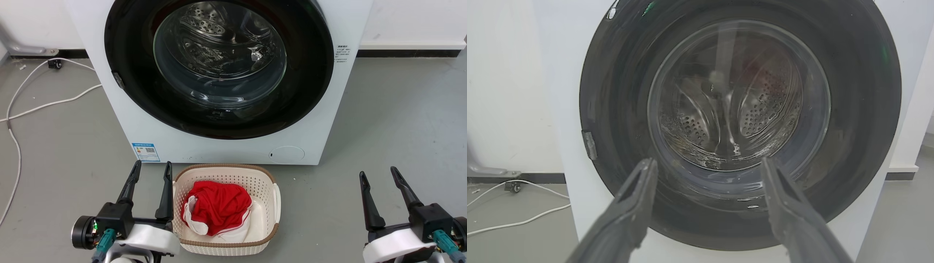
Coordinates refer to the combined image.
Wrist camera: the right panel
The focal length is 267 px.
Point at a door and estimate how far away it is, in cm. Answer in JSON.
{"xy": [868, 103], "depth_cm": 40.7}
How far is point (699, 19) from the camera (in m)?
0.371
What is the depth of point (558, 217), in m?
0.952
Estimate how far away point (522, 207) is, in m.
1.001
